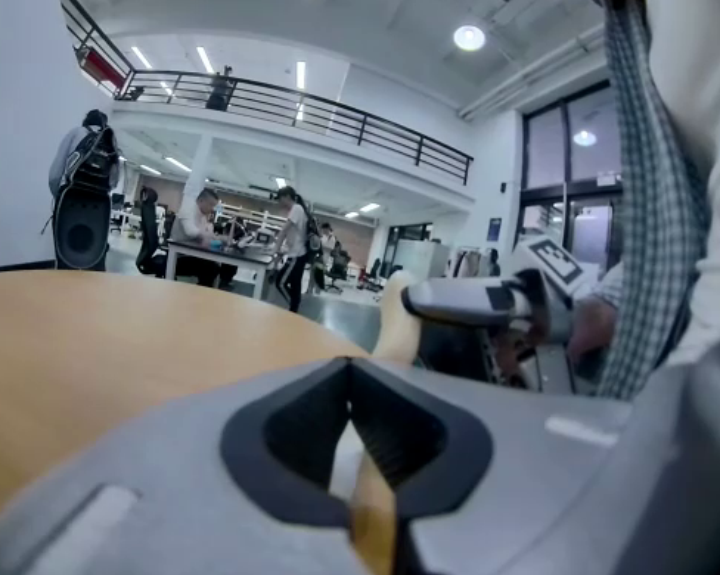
Work out how far the surface at (164, 96) is from the camera's viewpoint.
1.92 meters
Depth reading at the surface at (402, 96)?
3.46 meters
What is the depth value of the surface at (416, 50)?
2.90 meters
Estimate the camera's range to the surface at (258, 292).
1.45 meters
Quick one: the surface at (176, 143) or the surface at (515, 86), which is farther out from the camera?
The surface at (176, 143)
